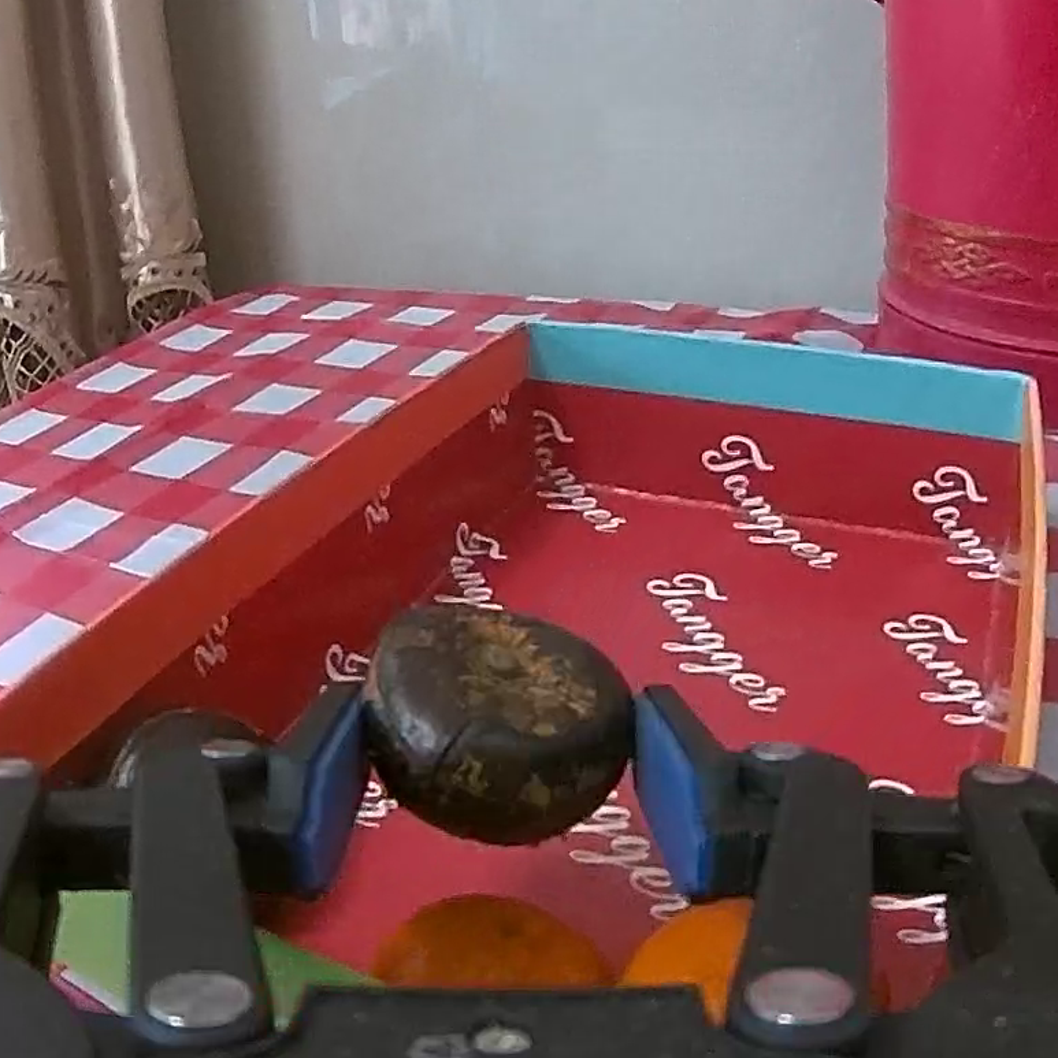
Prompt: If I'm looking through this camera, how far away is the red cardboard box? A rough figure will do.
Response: approximately 29 centimeters

